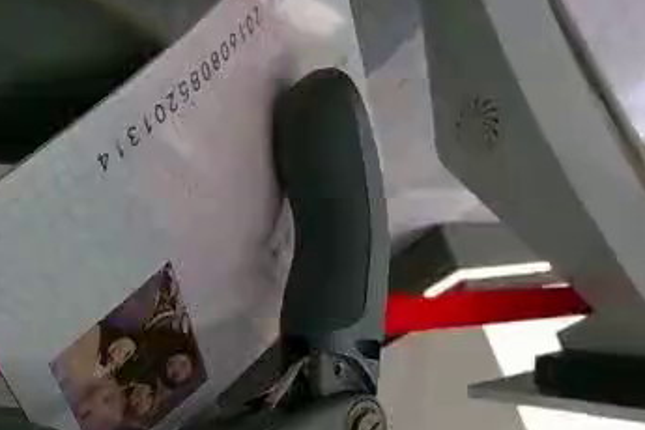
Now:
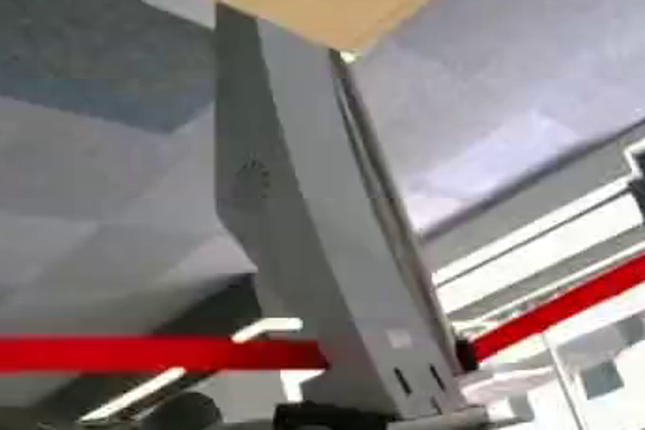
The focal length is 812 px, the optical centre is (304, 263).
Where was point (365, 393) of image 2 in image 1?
[641, 336]
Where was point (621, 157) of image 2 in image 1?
out of view
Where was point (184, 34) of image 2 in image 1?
out of view
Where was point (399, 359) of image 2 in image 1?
out of view
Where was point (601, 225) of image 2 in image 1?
out of view
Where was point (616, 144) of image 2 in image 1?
out of view
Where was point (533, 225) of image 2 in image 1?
out of view
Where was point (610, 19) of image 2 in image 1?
out of view
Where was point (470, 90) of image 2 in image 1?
out of view
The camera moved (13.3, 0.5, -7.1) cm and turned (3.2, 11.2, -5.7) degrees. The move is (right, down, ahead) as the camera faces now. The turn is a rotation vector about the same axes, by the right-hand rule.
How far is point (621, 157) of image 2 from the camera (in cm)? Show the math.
Same point in image 1: out of view, so can't triangulate
Estimated depth ≈ 349.1 cm
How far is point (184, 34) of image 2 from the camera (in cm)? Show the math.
Same point in image 1: out of view, so can't triangulate
Estimated depth ≈ 186.6 cm
